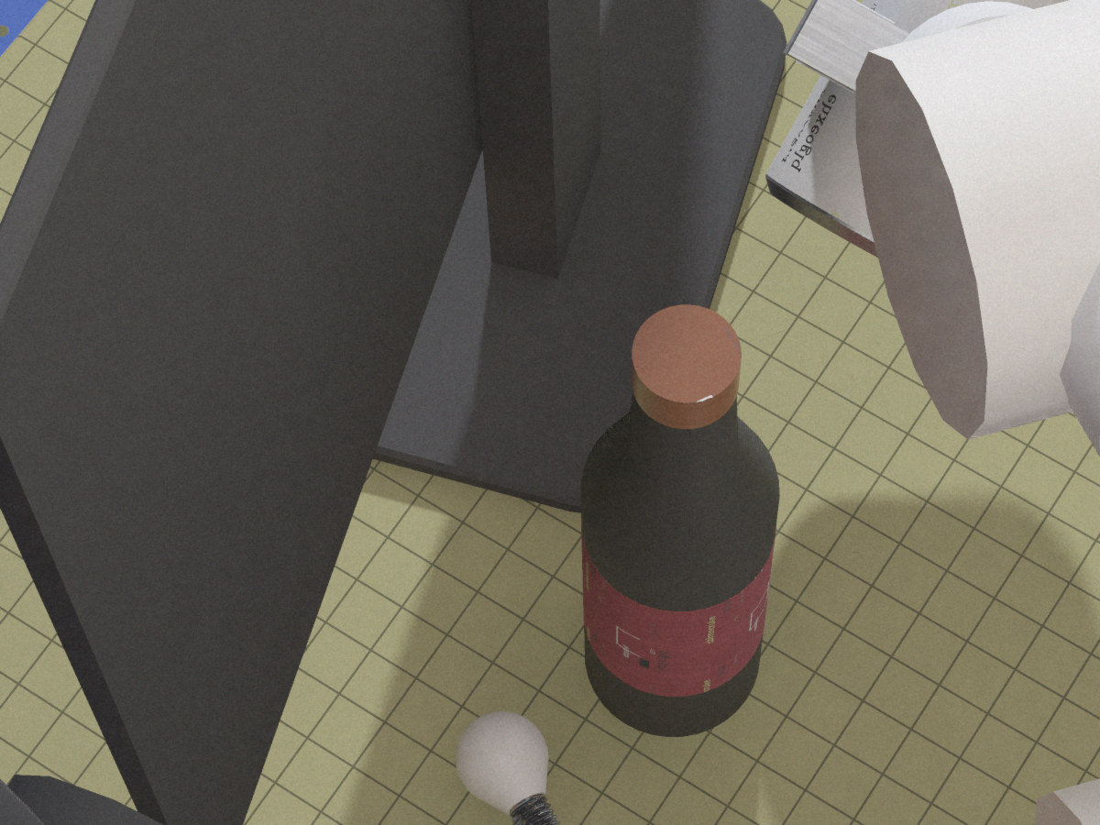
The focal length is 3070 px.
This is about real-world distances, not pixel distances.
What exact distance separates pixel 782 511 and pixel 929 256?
298mm

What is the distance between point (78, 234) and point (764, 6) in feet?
1.841

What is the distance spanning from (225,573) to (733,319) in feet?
1.058

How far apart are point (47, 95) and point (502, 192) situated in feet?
0.659

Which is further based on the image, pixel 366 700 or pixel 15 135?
pixel 15 135

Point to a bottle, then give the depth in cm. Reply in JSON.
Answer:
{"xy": [677, 534], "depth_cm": 89.6}

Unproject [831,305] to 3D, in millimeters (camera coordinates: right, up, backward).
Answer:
(101, 38, -1105)

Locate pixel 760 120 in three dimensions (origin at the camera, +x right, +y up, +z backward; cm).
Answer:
(7.7, 10.7, -112.7)

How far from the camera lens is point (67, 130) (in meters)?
0.611

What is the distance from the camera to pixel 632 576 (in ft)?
3.007

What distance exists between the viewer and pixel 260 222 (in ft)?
2.528

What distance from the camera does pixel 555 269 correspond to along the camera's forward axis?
1.094 m

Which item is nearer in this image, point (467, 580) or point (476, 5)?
point (476, 5)

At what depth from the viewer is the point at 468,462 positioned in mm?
1070

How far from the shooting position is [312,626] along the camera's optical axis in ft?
3.164

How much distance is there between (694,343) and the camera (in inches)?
33.11

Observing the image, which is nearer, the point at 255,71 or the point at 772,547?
the point at 255,71

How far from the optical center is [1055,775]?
1028 mm
